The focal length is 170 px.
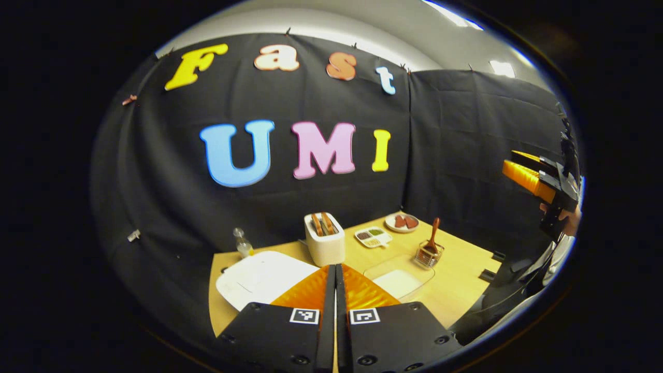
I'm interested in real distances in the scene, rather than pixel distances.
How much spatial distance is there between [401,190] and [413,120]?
649 millimetres

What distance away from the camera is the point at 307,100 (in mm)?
693

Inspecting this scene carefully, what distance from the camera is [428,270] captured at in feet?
1.583

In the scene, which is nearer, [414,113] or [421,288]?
[421,288]

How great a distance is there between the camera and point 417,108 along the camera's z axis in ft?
3.523

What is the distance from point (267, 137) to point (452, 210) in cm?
135.5

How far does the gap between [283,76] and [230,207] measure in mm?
735

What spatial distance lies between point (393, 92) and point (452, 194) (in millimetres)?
964

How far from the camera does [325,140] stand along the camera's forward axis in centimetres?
78.9

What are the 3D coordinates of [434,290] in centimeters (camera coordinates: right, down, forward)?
(36.3, 40.3, 39.2)

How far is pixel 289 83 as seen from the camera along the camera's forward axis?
0.628 m

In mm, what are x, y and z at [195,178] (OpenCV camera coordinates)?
(-576, -51, 525)

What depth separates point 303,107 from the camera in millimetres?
694

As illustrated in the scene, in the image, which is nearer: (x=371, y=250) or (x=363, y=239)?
(x=371, y=250)

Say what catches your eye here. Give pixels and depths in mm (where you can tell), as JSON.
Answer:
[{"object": "wire chopstick holder", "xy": [428, 256]}, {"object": "small bottle", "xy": [241, 242], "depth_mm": 524}, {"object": "white toaster", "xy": [325, 239], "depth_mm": 538}, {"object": "wooden spoon", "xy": [434, 233]}, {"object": "white rice cooker", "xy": [261, 277]}, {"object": "divided dish", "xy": [372, 237], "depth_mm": 747}]

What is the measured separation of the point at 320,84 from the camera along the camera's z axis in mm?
700

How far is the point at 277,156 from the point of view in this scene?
0.694 m

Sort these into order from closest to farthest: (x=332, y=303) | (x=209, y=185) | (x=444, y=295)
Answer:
(x=332, y=303) < (x=444, y=295) < (x=209, y=185)
